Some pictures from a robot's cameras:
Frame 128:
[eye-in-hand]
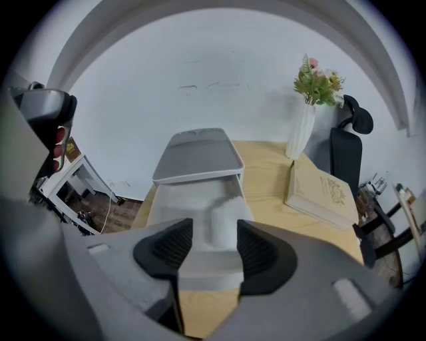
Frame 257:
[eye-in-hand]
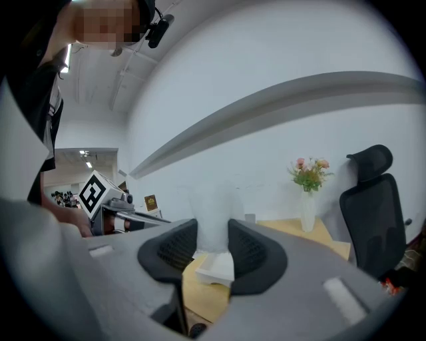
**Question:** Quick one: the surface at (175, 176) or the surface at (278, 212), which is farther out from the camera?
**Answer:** Between the surface at (278, 212) and the surface at (175, 176), the object deeper in the scene is the surface at (175, 176).

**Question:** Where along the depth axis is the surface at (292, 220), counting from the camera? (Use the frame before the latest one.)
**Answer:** Measured from the camera, the surface at (292, 220) is 7.5 inches away.

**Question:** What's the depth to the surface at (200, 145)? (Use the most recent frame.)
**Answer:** The picture puts the surface at (200, 145) at a depth of 34.2 inches.

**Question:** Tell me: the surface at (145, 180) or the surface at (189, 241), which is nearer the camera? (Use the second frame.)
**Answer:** Of the surface at (189, 241) and the surface at (145, 180), the one nearer the lens is the surface at (189, 241).

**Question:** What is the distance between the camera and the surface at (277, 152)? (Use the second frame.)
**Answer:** The z-distance from the camera to the surface at (277, 152) is 22.1 inches.

